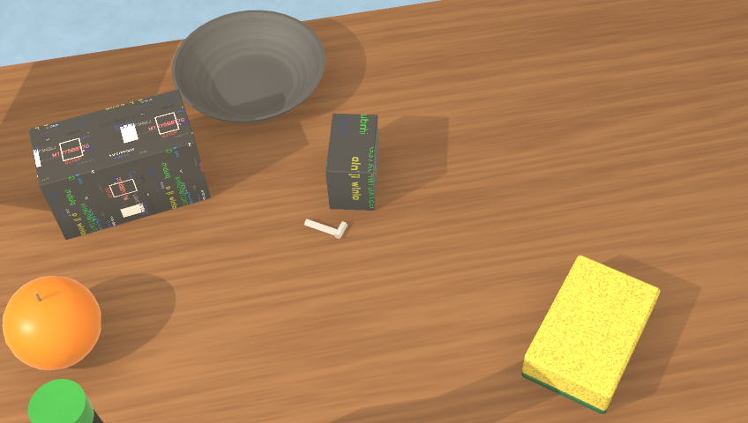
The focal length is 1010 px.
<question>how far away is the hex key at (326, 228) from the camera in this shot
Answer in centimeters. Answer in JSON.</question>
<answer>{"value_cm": 86.4}</answer>
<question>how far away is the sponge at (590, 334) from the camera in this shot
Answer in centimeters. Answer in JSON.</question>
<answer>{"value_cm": 76.6}</answer>
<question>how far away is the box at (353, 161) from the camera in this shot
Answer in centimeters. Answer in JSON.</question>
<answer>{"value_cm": 84.4}</answer>
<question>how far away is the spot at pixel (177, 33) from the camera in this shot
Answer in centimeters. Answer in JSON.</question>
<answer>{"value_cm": 226.8}</answer>
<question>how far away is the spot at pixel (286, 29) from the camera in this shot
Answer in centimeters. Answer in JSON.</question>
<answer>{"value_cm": 98.5}</answer>
